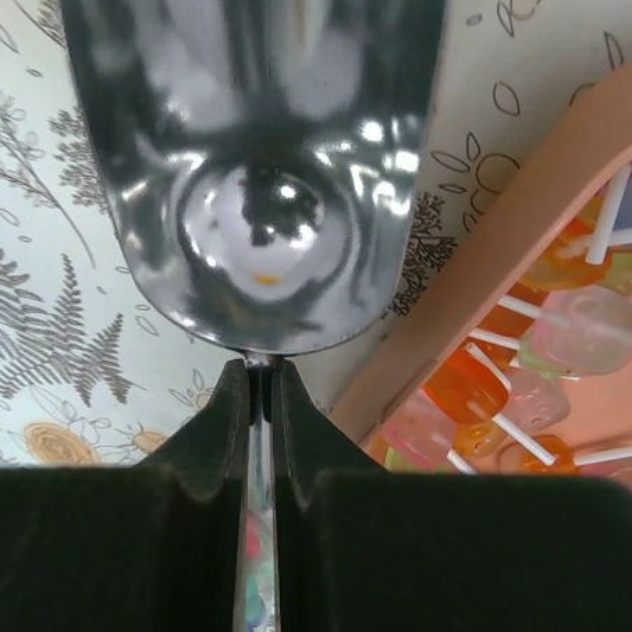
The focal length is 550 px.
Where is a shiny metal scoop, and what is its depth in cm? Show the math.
Position in the image: (255, 95)
Endpoints: (96, 159), (419, 159)
Apparent size = 419 - 96 = 323 px
True size ≈ 6.0 cm
Distance = focal length · true size / apparent size = 550 · 6.0 / 323 = 10.2 cm
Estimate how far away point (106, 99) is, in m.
0.094
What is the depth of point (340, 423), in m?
0.168
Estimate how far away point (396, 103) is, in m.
0.095
